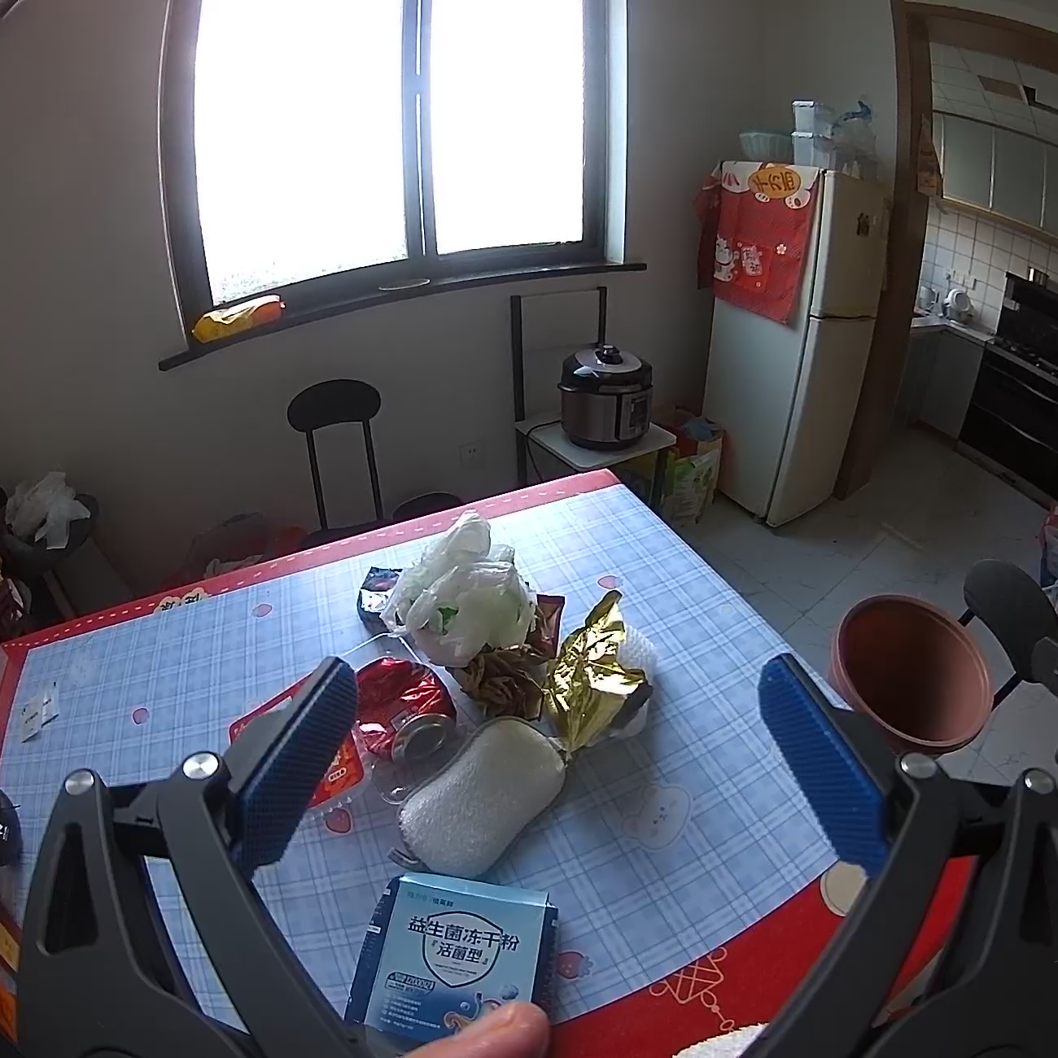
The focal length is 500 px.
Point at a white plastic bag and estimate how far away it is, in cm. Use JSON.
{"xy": [462, 601], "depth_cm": 40.9}
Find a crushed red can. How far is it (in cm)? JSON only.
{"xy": [404, 703], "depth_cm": 43.1}
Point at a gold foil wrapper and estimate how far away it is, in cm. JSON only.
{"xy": [589, 684], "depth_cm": 39.5}
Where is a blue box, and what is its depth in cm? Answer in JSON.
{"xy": [439, 924], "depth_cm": 26.8}
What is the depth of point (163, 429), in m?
1.006
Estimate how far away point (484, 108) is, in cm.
117.3
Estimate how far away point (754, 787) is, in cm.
38.6
